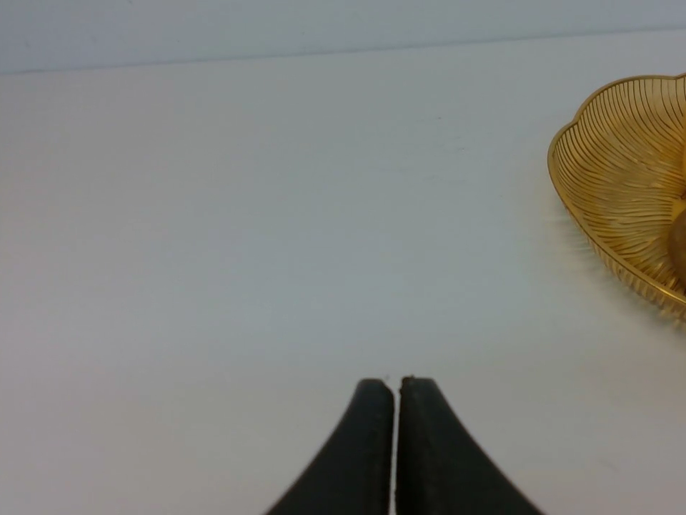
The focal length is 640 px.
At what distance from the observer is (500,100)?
18.78 inches

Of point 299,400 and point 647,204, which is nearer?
point 299,400

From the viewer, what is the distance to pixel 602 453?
24.8 cm

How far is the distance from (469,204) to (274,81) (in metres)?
0.23

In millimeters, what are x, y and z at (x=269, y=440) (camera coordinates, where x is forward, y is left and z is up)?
(268, 30, -76)

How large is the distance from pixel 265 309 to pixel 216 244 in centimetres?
6.4

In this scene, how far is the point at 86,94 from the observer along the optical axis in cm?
53.8

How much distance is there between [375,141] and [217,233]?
5.23 inches

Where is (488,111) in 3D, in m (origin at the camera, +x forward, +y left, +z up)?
(0.467, -0.106, 0.107)

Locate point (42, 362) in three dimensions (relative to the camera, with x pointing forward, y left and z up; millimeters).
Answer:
(315, 141, -50)

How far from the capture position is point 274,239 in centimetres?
37.2

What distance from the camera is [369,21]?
55.3 centimetres

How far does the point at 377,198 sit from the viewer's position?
39.5 cm

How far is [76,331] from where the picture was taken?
328 millimetres

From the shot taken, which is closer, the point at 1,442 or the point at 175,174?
the point at 1,442

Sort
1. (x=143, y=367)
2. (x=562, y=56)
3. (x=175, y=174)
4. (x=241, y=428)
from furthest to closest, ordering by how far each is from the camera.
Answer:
1. (x=562, y=56)
2. (x=175, y=174)
3. (x=143, y=367)
4. (x=241, y=428)

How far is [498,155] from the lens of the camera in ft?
1.38

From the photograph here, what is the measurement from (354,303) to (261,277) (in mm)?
55

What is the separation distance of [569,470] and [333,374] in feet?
0.35

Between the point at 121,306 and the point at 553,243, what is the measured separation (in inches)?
9.09

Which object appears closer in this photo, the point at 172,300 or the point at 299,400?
the point at 299,400

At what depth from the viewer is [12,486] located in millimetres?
263

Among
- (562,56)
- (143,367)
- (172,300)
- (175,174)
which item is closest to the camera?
(143,367)
